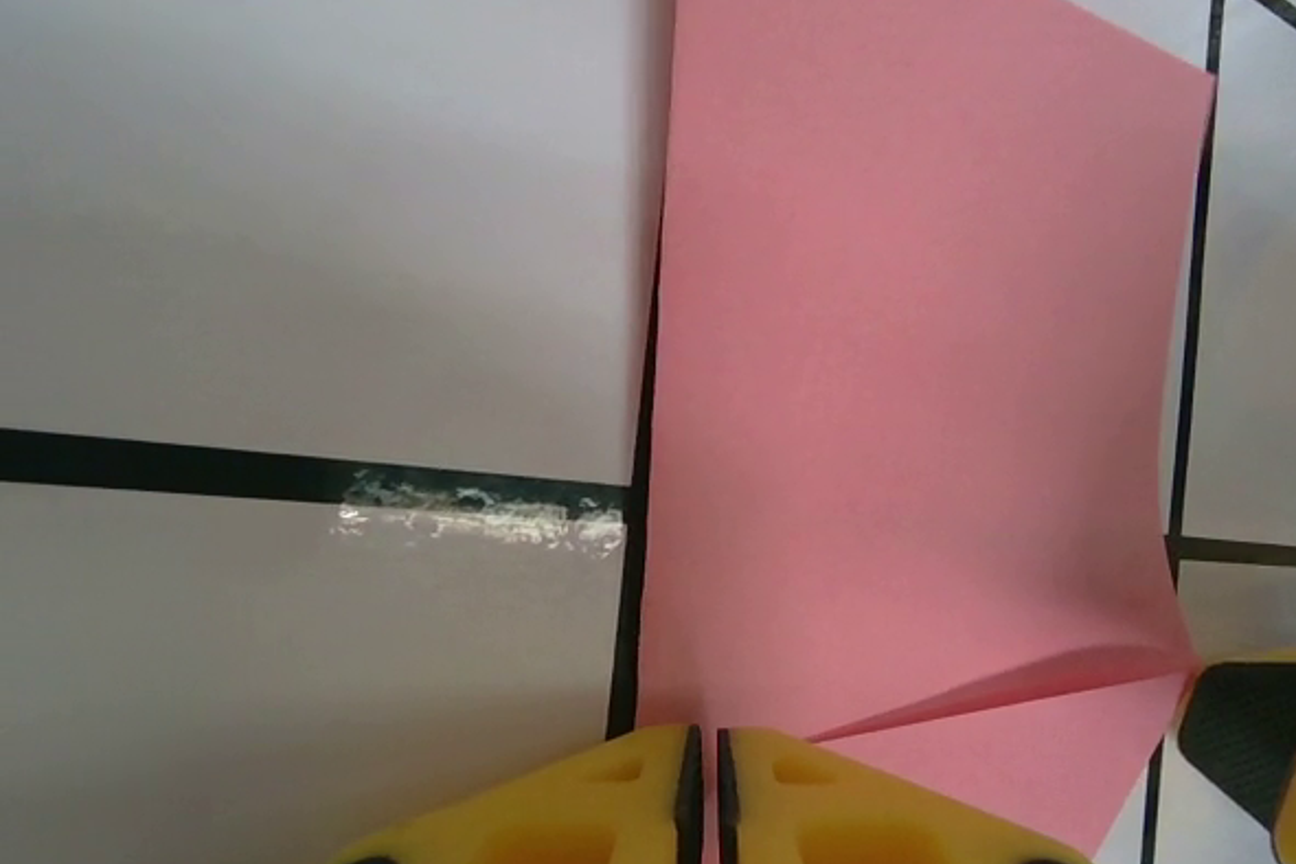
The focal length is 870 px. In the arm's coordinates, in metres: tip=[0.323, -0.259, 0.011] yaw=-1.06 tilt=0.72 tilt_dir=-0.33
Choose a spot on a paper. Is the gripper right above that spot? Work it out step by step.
Paper: at (922, 358)
Going straight down, the gripper lands at: (693, 756)
Error right in the picture ≈ 0.033 m
Error up in the picture ≈ 0.045 m
Picture right, in the arm's axes = (cos(yaw), sin(yaw)) = (cos(-1.06), sin(-1.06)) = (0.489, -0.872)
Picture up, in the arm's axes = (-sin(yaw), cos(yaw)) = (0.872, 0.489)
Move = error right · picture right + error up · picture up = 0.033 · (0.489, -0.872) + 0.045 · (0.872, 0.489) = (0.055, -0.007) m
Target = tip + move = (0.323, -0.259) + (0.055, -0.007) = (0.378, -0.266) m
Length of the move = √(0.055² + (-0.007)²) = 0.055 m
Lined up (within 0.02 m)? 0.055 ≥ 0.02, so no
